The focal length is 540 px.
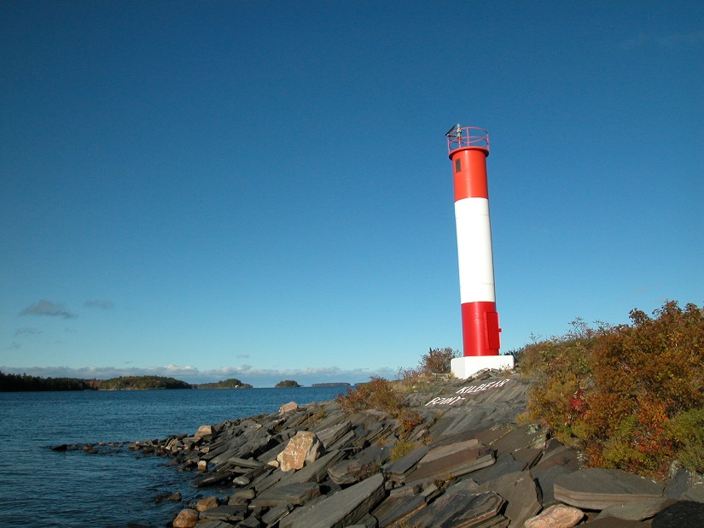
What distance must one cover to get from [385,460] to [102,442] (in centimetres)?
2755

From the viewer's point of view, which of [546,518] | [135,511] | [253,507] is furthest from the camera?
[135,511]

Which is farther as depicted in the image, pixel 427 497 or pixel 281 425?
pixel 281 425

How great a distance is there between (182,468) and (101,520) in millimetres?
7768

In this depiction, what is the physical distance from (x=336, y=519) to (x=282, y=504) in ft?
11.5

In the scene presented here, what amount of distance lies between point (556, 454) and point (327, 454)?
27.2ft

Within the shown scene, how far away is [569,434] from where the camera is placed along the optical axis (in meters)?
11.5

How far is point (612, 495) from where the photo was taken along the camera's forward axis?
8.80 m

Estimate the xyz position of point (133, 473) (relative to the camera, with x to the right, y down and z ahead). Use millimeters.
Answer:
(-10108, 9694, 25203)

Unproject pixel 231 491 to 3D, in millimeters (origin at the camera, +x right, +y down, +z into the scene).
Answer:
(-4304, 8135, 19484)

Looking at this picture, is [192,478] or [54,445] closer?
[192,478]

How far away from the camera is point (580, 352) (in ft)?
53.1

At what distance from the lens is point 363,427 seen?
64.9 ft

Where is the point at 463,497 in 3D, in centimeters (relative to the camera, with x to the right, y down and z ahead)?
(211, 440, 1026)

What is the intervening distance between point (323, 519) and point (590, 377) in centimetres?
762

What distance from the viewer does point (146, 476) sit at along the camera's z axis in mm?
24406

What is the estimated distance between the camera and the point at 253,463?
69.3 feet

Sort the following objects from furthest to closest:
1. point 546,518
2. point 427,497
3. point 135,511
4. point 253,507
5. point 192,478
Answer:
point 192,478 → point 135,511 → point 253,507 → point 427,497 → point 546,518

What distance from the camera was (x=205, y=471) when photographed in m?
24.2

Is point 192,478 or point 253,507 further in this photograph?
point 192,478

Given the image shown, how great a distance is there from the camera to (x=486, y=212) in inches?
993

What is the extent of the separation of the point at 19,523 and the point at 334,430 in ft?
34.9

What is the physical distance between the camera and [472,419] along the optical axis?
609 inches
